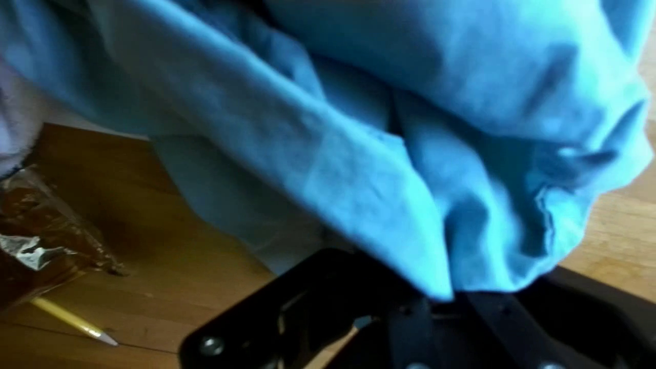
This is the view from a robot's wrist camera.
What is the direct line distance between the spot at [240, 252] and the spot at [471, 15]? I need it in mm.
Roughly 210 mm.
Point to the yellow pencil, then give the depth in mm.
[68, 316], 297 mm
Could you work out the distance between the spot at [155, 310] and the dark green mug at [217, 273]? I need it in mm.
I can't answer that: there isn't a dark green mug in the photo.
